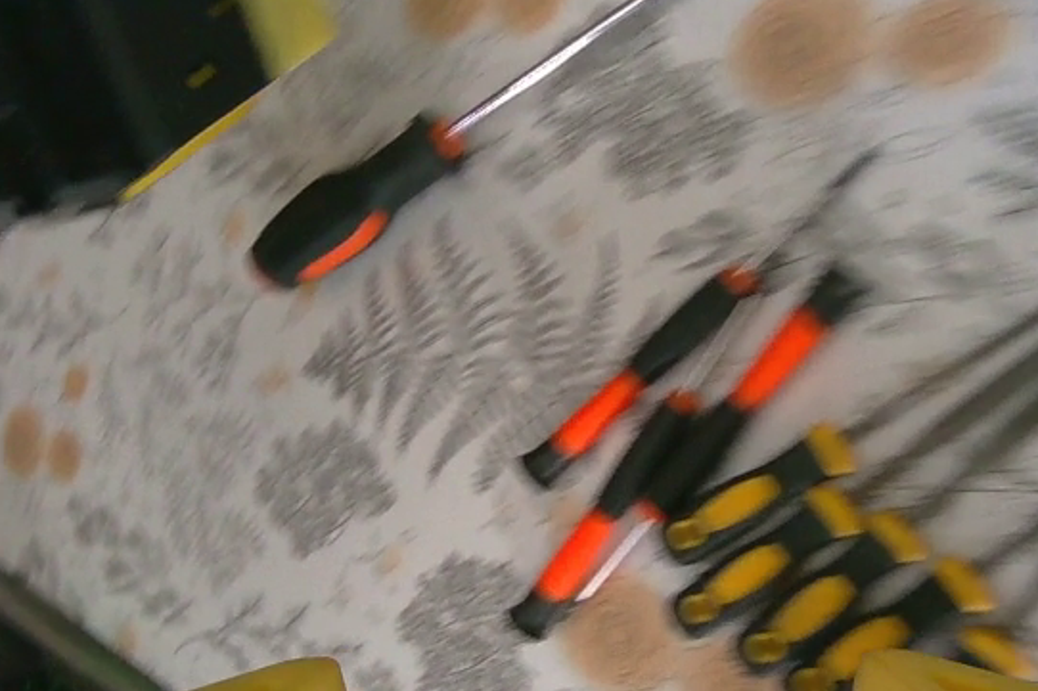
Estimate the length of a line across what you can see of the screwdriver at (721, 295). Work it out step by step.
True size: about 14.6 cm
Endpoints: (531, 477), (874, 149)
Size in pixels = sqrt((874 - 531)^2 + (477 - 149)^2) = 475 px
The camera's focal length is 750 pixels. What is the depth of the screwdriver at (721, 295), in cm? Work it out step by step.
Depth = focal length * true size / size in pixels = 750 * 14.6 / 475 = 23.1 cm
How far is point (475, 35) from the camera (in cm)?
28.6
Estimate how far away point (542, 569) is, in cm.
24.5
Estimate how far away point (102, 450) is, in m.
0.371
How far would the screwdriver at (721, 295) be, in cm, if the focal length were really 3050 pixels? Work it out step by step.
Depth = focal length * true size / size in pixels = 3050 * 14.6 / 475 = 93.7 cm
